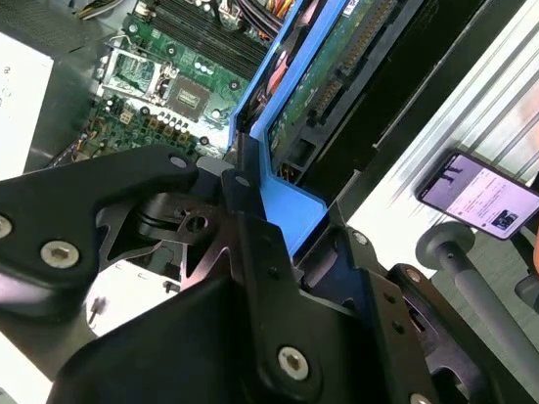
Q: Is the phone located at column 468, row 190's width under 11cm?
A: Yes.
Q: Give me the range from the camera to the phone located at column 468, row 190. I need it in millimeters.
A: 493
